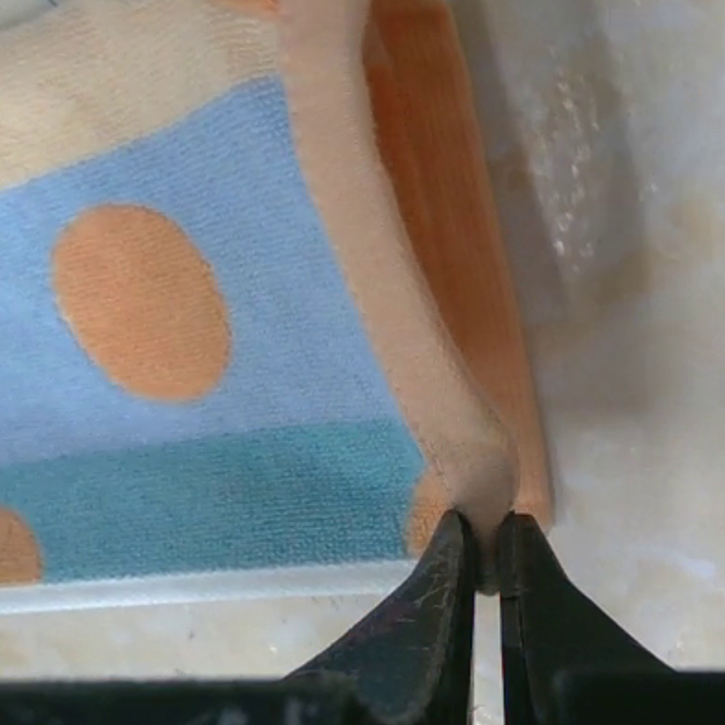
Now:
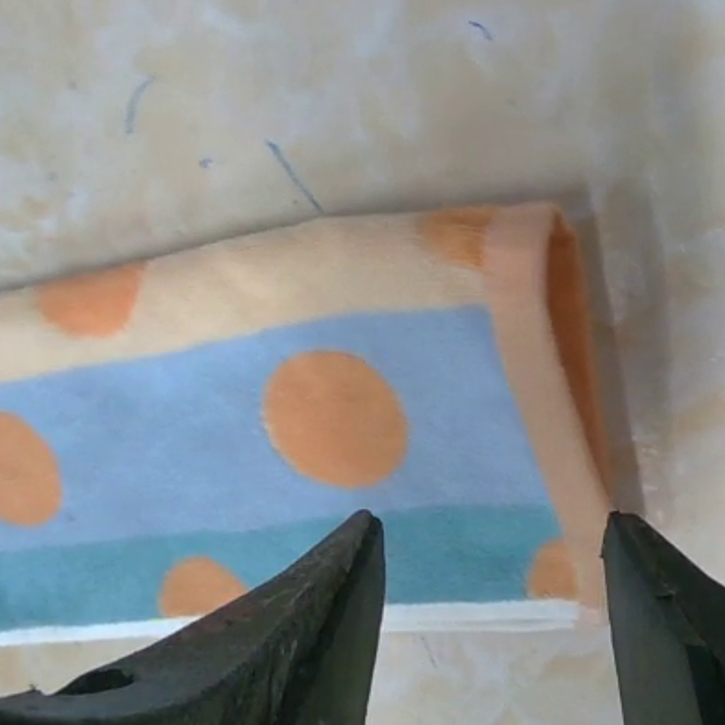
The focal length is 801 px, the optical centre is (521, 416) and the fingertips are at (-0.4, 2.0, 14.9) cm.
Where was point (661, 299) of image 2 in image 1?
[562, 116]
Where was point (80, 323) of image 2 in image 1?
out of view
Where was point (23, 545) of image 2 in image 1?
out of view
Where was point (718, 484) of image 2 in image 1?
[655, 365]
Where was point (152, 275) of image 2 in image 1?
out of view
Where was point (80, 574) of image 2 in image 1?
out of view
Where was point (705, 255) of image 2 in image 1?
[621, 42]
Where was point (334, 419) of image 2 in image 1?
[142, 306]
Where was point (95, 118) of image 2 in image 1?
out of view
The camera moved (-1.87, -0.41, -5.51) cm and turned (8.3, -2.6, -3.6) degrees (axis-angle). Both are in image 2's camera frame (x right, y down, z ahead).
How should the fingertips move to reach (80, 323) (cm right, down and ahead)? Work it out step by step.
In image 1: out of view, so can't triangulate
Depth by eye ≈ 24.1 cm
Right of the camera = (x - centre x) * depth / focal length = (80 - 521) * 24.1 / 801 = -13.3 cm
Down from the camera = (y - centre y) * depth / focal length = (323 - 416) * 24.1 / 801 = -2.8 cm
Offset = (right, down, depth) - fingertips = (-13.3, -2.8, 24.1) - (-0.4, 2.0, 14.9) = (-12.9, -4.8, 9.2) cm
Between the fingers? no
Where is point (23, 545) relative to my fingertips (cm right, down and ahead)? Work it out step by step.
In image 1: out of view, so can't triangulate
Depth by eye ≈ 28.3 cm
Right of the camera ≈ -17.8 cm
Down from the camera ≈ 4.6 cm
Offset = (right, down, depth) - fingertips = (-17.8, 4.6, 28.3) - (-0.4, 2.0, 14.9) = (-17.4, 2.6, 13.4) cm
Between the fingers? no
